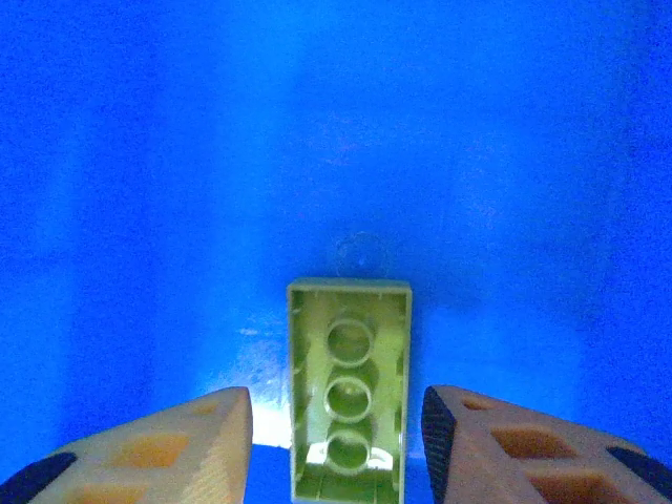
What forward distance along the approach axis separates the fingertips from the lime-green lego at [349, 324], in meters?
0.024 m

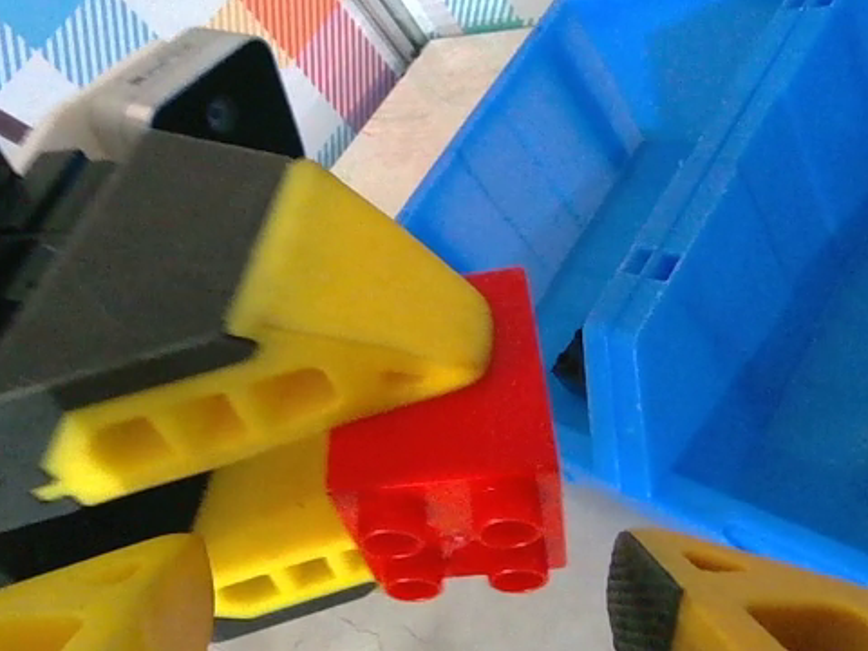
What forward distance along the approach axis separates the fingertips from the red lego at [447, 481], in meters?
0.006 m

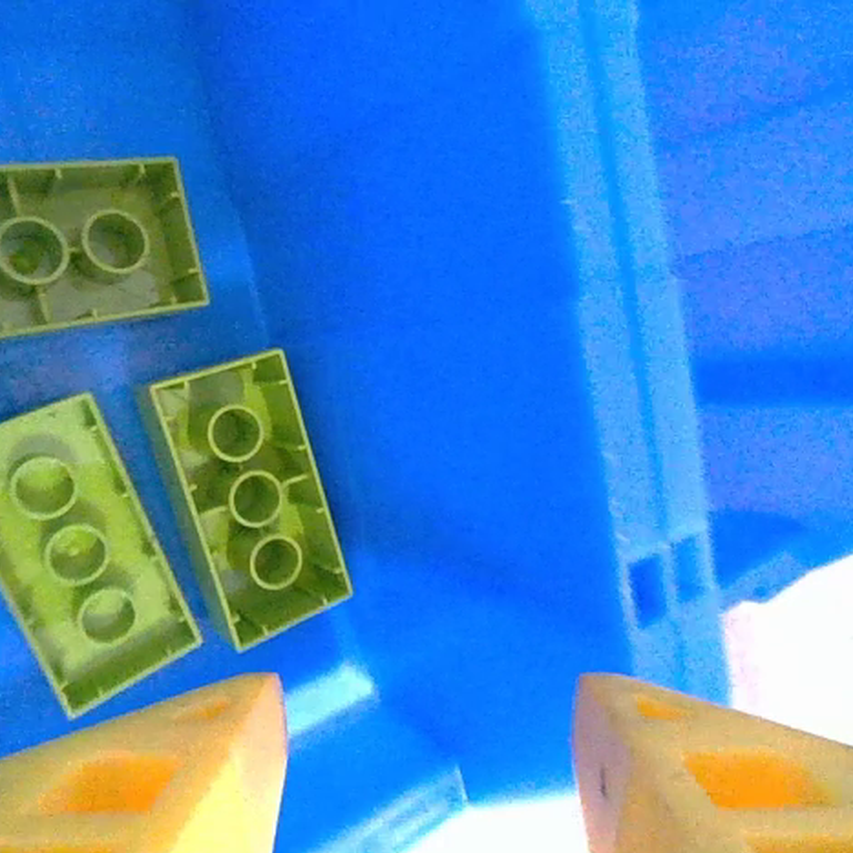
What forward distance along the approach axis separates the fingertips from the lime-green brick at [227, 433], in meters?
0.086 m

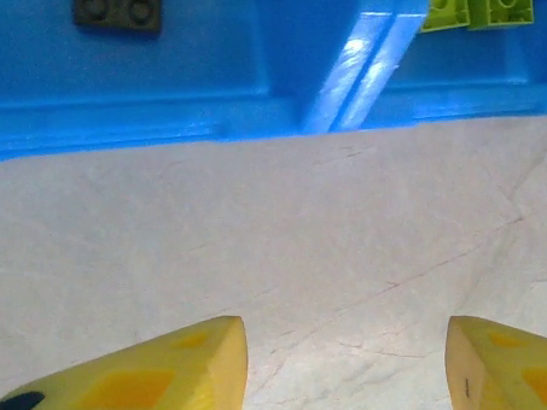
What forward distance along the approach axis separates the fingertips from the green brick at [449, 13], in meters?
0.197 m

